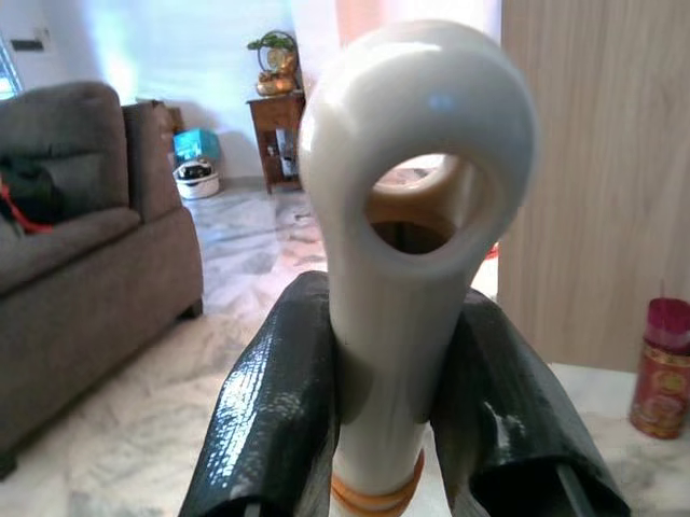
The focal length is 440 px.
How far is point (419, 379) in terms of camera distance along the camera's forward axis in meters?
0.07

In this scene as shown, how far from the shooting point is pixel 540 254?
1.07 metres

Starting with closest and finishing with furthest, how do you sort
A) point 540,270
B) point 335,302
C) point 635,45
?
point 335,302 < point 635,45 < point 540,270

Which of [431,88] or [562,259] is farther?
[562,259]

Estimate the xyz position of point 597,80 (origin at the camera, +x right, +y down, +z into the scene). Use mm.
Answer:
(496, -339, 863)

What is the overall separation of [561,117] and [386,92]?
969mm

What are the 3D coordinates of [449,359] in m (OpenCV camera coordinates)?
(0.018, 0.019, 0.076)

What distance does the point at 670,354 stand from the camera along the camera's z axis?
2.795ft

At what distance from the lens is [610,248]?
99.5 cm

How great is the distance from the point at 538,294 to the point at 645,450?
1.302ft

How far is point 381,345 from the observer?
0.07 meters

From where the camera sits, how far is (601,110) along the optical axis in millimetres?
882

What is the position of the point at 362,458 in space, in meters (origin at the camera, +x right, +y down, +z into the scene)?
(0.003, 0.042, 0.088)

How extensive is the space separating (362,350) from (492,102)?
0.180 feet

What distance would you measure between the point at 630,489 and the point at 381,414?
40.73 inches

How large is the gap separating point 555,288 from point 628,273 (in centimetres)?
15.9

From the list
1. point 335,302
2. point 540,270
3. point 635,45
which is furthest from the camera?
point 540,270

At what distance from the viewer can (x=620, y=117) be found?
87.6cm

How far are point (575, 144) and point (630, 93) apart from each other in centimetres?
13.0

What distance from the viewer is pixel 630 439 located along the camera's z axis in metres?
0.95

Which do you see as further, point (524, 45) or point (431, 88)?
point (524, 45)

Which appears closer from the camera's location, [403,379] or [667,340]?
[403,379]

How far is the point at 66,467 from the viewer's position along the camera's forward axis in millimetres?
1116
